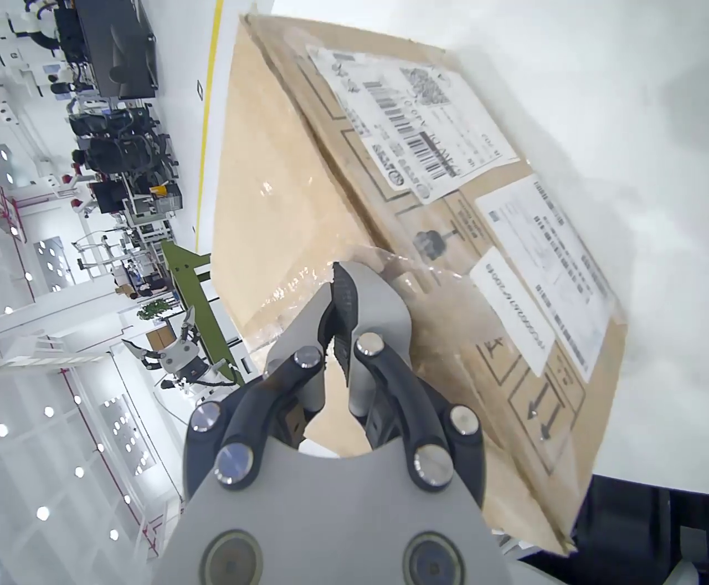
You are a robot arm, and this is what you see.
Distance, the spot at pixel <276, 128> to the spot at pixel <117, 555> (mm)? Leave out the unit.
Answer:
7683
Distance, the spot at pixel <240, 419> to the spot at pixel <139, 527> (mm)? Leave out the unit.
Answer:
8088
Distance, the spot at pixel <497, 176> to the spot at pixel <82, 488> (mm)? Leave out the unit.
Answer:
7733
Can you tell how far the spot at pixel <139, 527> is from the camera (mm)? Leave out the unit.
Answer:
4905
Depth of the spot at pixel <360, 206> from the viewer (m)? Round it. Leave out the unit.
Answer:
0.10
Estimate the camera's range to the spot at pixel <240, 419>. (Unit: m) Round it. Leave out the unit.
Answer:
0.06
